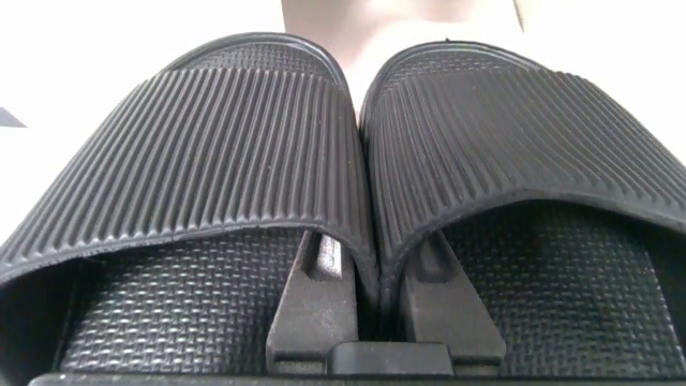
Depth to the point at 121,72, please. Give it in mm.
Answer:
287
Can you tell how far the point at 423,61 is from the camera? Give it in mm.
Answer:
145
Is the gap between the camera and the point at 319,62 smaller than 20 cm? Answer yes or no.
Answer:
yes
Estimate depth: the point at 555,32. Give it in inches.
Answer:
13.6
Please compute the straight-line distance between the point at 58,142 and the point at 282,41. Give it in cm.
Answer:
35.2
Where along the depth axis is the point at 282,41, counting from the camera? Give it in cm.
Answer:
15.6
